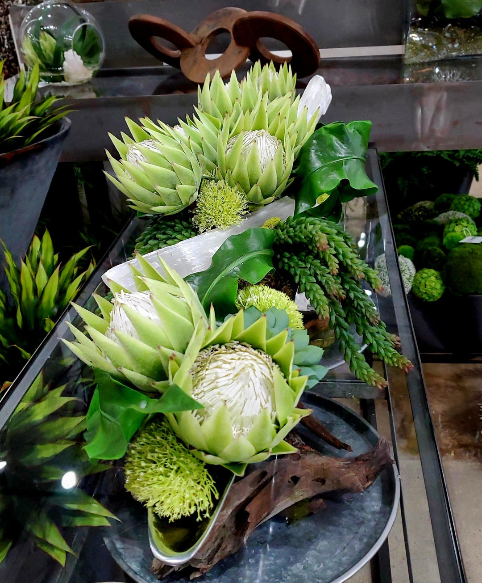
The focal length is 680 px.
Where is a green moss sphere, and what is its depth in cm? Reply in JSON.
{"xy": [428, 285], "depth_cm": 204.9}
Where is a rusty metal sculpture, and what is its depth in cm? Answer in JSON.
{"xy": [237, 48], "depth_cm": 158.2}
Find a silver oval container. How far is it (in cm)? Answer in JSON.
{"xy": [193, 550], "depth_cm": 73.5}
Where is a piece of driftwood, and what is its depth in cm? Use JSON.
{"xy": [280, 496], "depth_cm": 83.2}
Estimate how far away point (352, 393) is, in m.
1.007
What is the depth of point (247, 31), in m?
1.513
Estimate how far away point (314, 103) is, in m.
1.310
